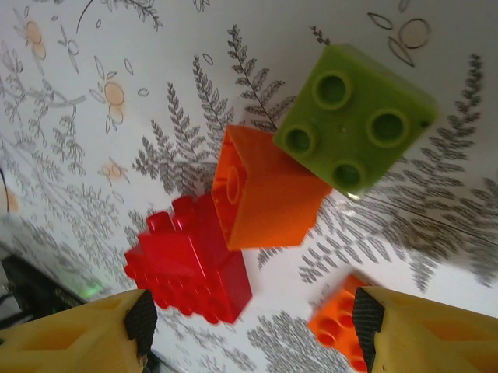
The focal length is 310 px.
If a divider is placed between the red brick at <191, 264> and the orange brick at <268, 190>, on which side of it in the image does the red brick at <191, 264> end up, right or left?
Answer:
left
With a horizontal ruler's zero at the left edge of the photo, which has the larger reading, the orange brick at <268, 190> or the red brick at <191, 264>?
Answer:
the orange brick
